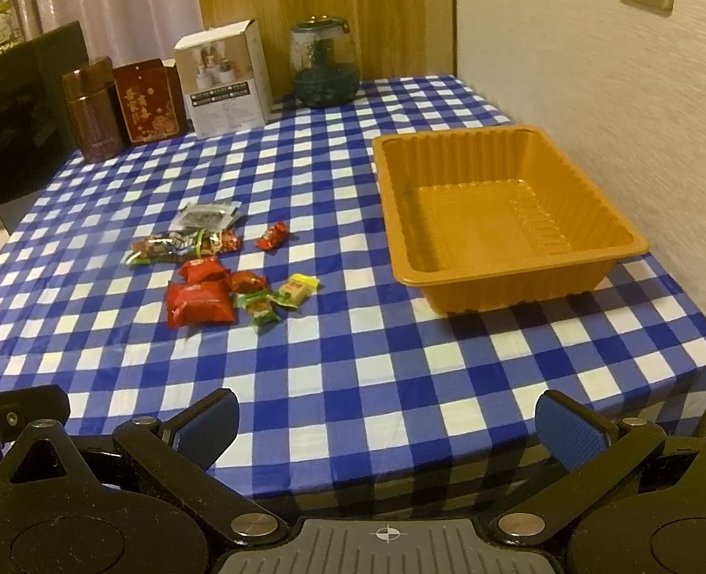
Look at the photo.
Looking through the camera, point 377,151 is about 19 inches away.
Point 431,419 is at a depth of 12 inches.
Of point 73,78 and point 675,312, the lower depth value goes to point 675,312.
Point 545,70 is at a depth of 22 inches.
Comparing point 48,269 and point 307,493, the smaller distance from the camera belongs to point 307,493.
